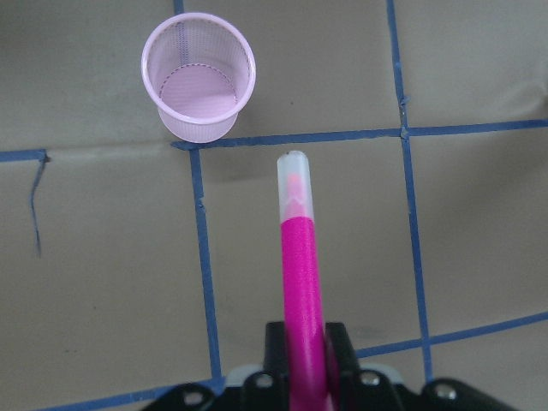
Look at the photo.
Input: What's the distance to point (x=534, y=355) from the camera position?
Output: Around 48.4 cm
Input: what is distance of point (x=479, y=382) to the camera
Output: Around 46.9 cm
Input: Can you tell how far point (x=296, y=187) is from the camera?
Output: Around 18.0 cm
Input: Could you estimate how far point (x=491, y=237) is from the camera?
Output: Around 47.5 cm
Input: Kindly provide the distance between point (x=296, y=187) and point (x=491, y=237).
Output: Around 38.9 cm
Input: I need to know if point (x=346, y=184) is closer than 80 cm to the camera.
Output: Yep
